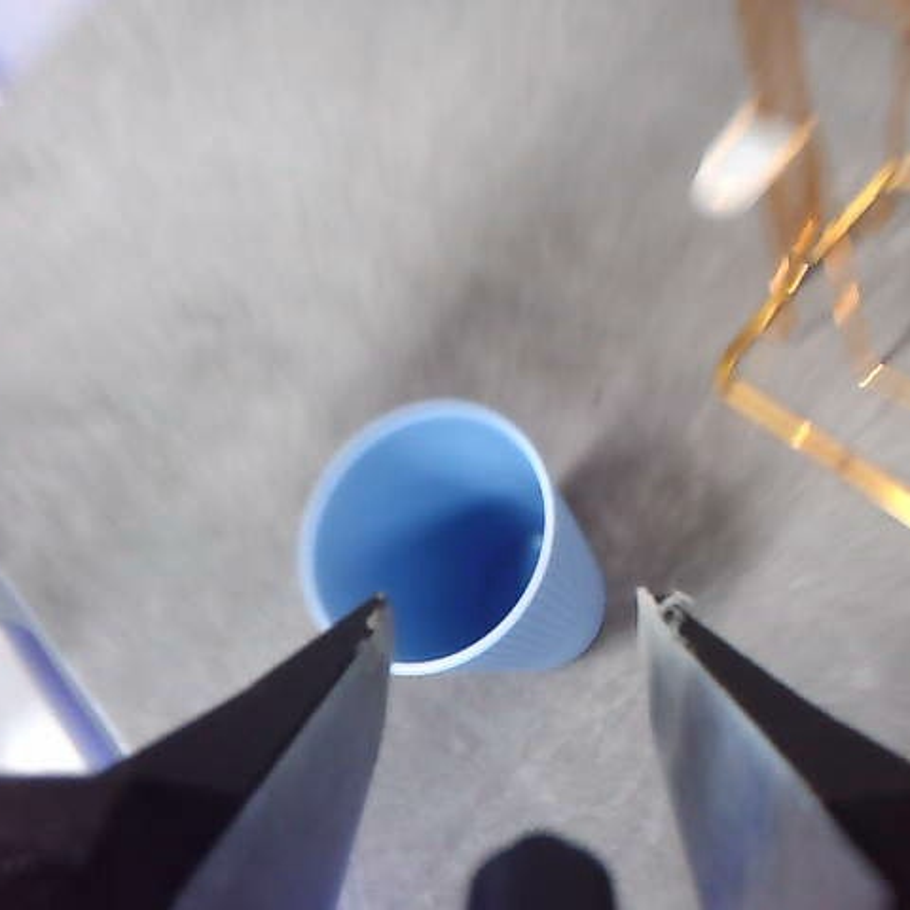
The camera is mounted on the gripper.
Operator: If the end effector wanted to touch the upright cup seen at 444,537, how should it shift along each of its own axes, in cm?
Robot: 3.2 centimetres left, 7.4 centimetres down and 17.2 centimetres forward.
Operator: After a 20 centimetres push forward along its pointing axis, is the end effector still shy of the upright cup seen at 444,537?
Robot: No.
